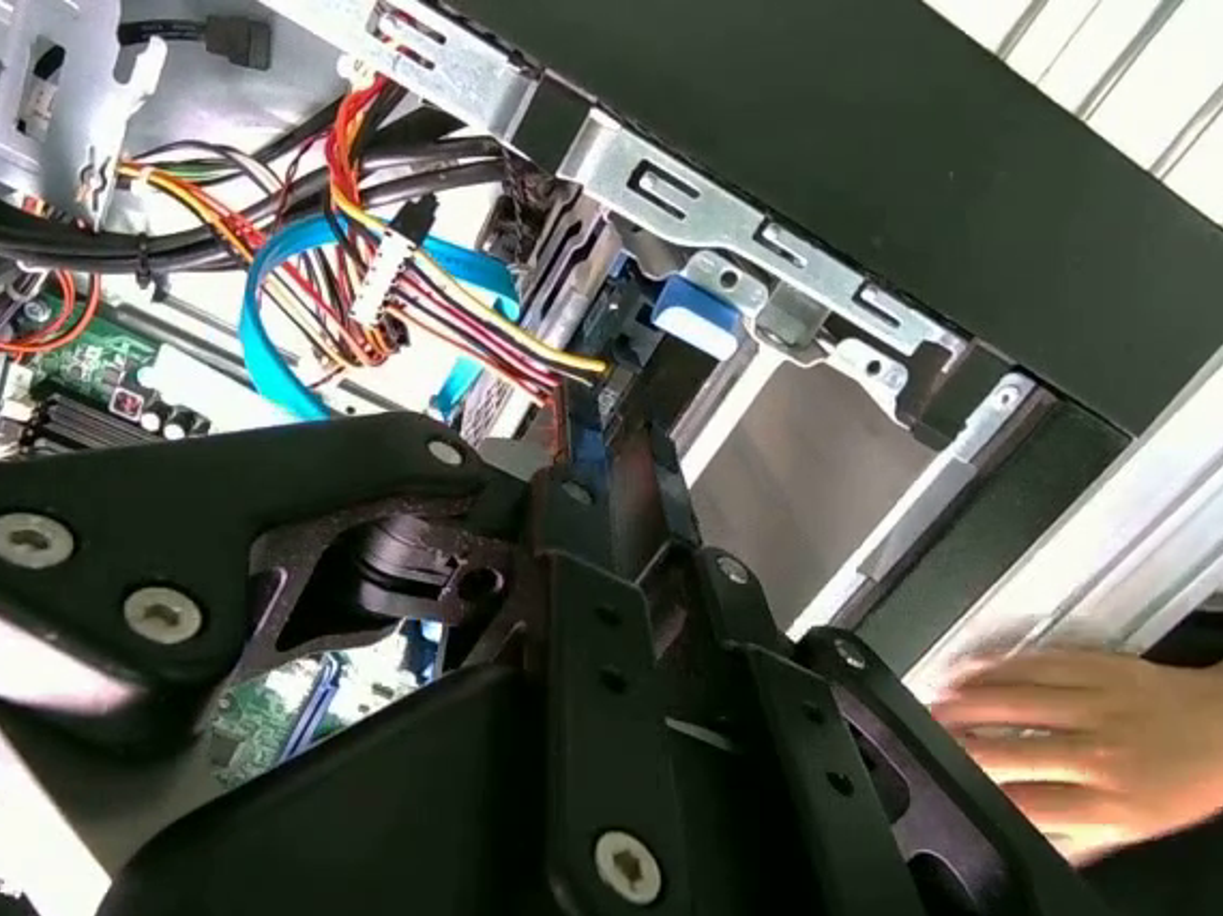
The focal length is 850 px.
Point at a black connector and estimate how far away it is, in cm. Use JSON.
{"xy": [241, 41], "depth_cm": 26.8}
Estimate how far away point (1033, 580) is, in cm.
39.5
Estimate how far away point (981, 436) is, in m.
0.167
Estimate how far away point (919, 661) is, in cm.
18.8
